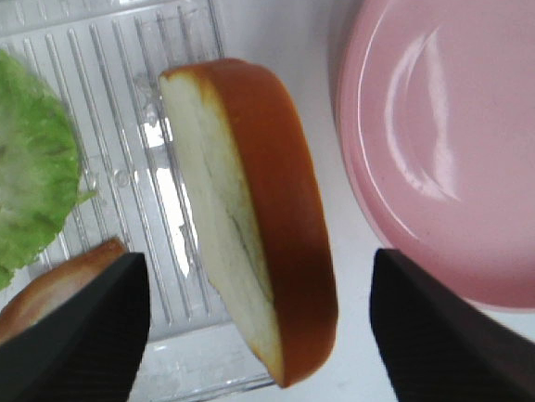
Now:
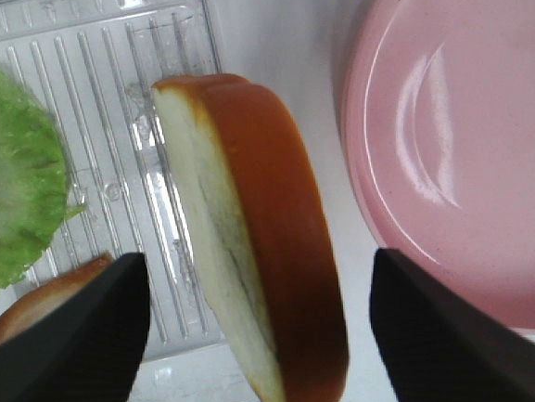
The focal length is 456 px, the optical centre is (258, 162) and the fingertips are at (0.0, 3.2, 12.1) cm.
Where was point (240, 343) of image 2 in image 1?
[241, 310]
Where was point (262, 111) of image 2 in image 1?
[262, 88]
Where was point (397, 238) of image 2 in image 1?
[389, 222]
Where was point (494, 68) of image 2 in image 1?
[481, 59]
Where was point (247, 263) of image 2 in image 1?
[249, 223]
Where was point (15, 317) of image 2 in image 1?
[29, 297]
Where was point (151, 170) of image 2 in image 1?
[158, 157]
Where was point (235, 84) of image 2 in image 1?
[239, 64]
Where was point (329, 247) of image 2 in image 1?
[321, 211]
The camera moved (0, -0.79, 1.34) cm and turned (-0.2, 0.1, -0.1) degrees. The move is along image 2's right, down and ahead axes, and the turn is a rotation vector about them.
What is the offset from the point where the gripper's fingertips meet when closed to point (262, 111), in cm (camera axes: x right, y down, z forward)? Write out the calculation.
Match in image 1: (262, 88)
Lens distortion: small
Corrected for the turn = (262, 88) rotated by (0.2, -0.1, 0.1) degrees = (261, 86)
Parallax in y = 86 − 111 = -25 px
Pixels from centre = 86 − 162 = -76 px
Depth = (focal length × move down − pixels from centre × move ahead) / parallax = (456 × (-0.79) − (-76) × 1.34) / (-25) = (-360.24 − (-101.84)) / (-25) = -258.4 / (-25) = 10.3 cm
Right of the camera = (x − centre x) × depth / focal length = (262 − 258) × 10.3 / 456 = 0.1 cm
Down from the camera = (y − centre y) × depth / focal length = (111 − 162) × 10.3 / 456 = -1.2 cm
From the fingertips = (right, down, depth) − fingertips = (0.1, -1.2, 10.3) − (0.0, 3.2, 12.1) = (0.1, -4.4, -1.8) cm
Between the fingers? no
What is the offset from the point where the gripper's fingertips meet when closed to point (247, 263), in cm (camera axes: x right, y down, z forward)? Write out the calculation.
Match in image 1: (249, 223)
Lens distortion: small
Corrected for the turn = (249, 223) rotated by (0.2, -0.1, 0.1) degrees = (248, 221)
Parallax in y = 221 − 263 = -42 px
Pixels from centre = 221 − 162 = 59 px
Depth = (focal length × move down − pixels from centre × move ahead) / parallax = (456 × (-0.79) − 59 × 1.34) / (-42) = (-360.24 − 79.06) / (-42) = -439.3 / (-42) = 10.5 cm
Right of the camera = (x − centre x) × depth / focal length = (247 − 258) × 10.5 / 456 = -0.3 cm
Down from the camera = (y − centre y) × depth / focal length = (263 − 162) × 10.5 / 456 = 2.3 cm
From the fingertips = (right, down, depth) − fingertips = (-0.3, 2.3, 10.5) − (0.0, 3.2, 12.1) = (-0.3, -0.9, -1.6) cm
Between the fingers? maybe
